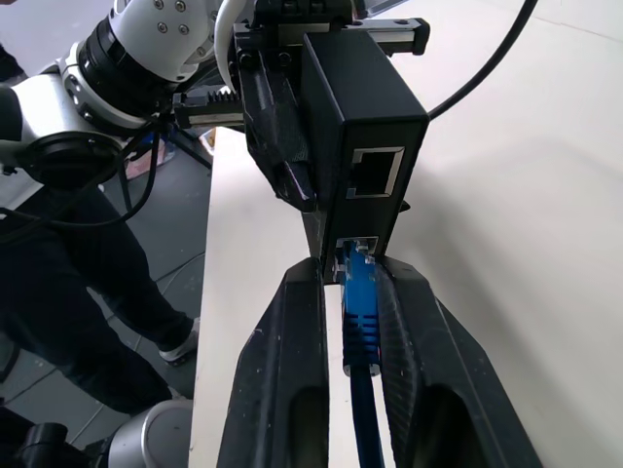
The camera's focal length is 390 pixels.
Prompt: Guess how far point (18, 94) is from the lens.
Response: Depth: 0.229 metres.

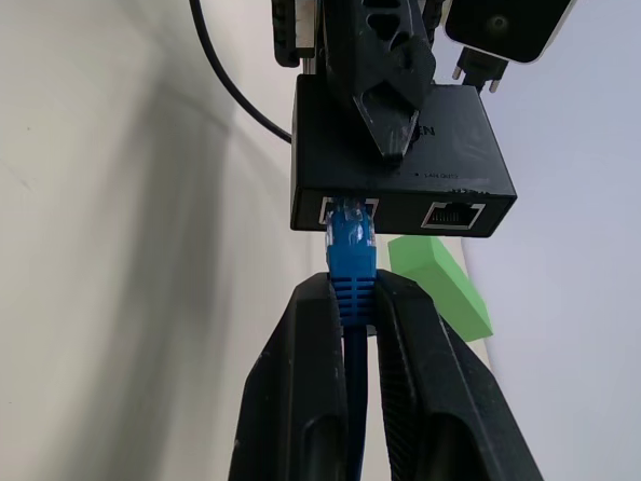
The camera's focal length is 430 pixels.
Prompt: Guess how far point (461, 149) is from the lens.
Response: Depth: 0.107 metres.

